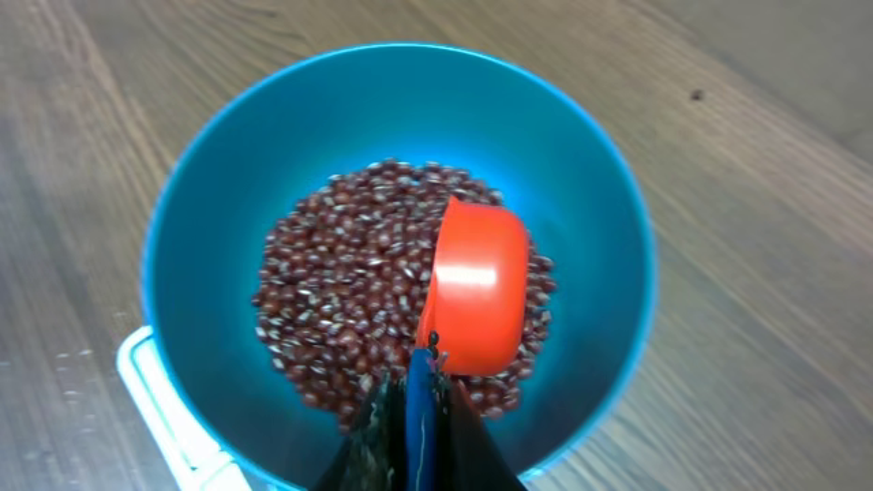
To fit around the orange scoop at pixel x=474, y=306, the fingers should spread 3 cm.
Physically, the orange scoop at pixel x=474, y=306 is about 6 cm in length.
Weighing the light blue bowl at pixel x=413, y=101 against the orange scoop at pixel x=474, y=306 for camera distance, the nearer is the orange scoop.
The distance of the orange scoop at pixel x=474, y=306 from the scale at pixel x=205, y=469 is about 15 cm.
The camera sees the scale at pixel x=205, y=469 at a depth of 19 cm.
